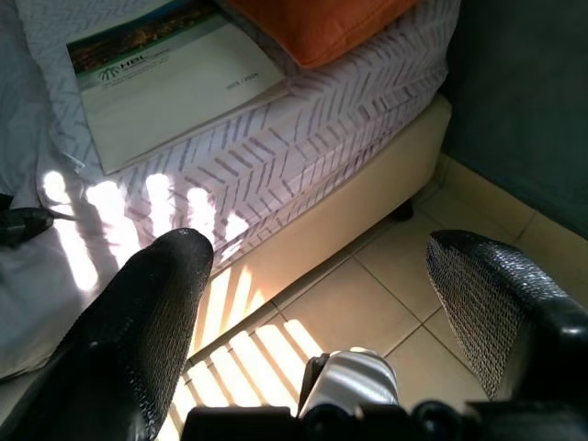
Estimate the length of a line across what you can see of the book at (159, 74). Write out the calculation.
Real size ≈ 20.3 cm
Endpoints: (84, 108), (247, 36)
Size in pixels = sqrt((247 - 84)^2 + (108 - 36)^2) = 178 px
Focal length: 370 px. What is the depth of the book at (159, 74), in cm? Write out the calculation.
Distance = focal length * real size / size in pixels = 370 * 20.3 / 178 = 42.2 cm
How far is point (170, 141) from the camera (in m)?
0.373
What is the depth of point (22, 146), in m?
0.382
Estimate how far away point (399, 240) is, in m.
0.815
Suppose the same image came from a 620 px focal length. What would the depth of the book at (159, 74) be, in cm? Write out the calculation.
Distance = focal length * real size / size in pixels = 620 * 20.3 / 178 = 70.7 cm
